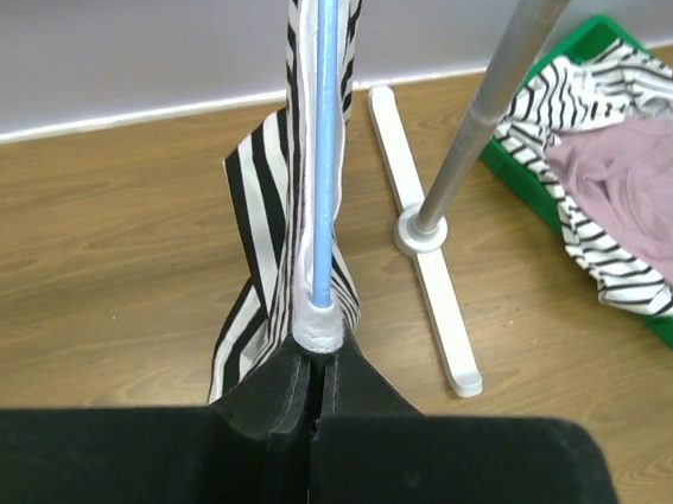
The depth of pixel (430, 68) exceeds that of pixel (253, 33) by 0.11 metres.
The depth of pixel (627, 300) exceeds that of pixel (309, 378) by 0.36 metres.
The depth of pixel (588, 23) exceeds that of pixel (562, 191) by 0.10 metres.
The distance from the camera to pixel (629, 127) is 0.55 metres.
